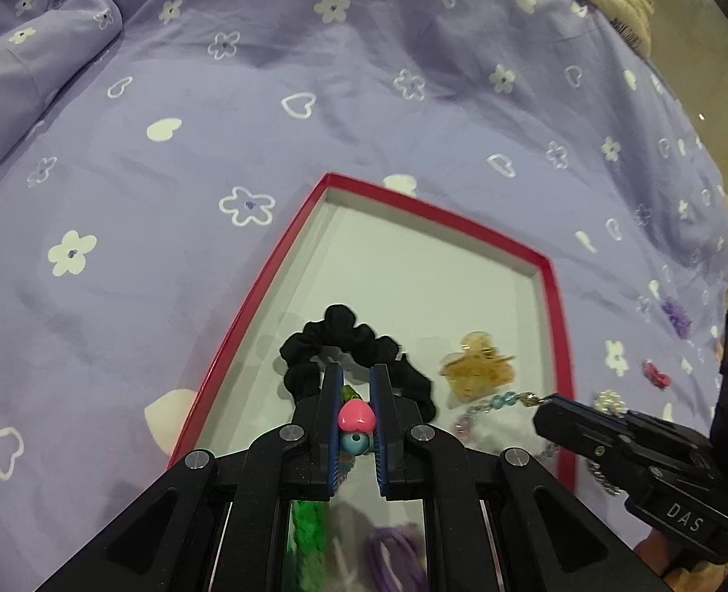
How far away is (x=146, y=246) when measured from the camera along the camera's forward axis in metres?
0.170

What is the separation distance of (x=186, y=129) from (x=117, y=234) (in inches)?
5.27

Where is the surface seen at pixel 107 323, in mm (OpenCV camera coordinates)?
(-152, 17, 137)

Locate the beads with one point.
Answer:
(500,404)

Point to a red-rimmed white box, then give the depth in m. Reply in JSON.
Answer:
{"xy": [249, 326], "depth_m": 0.166}

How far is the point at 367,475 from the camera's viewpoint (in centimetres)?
14.2

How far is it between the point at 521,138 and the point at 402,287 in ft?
1.046

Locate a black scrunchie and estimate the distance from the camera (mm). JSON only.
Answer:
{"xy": [349, 336], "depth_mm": 159}

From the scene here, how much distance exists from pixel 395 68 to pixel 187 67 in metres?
0.257

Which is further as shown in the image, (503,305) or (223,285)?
(503,305)

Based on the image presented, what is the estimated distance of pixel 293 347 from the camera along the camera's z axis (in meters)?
0.155

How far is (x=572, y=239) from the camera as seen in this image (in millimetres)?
306

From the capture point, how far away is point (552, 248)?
0.288 m

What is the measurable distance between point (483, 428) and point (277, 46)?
427mm

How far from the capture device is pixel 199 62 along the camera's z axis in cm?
25.8

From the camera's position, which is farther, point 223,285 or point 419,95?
point 419,95

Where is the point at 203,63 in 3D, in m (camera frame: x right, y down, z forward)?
(-0.193, -0.284, 0.259)

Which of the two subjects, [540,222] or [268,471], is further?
[540,222]

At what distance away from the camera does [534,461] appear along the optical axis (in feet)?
0.206

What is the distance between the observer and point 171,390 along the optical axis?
0.440 feet

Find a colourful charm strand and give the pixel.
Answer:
(355, 414)
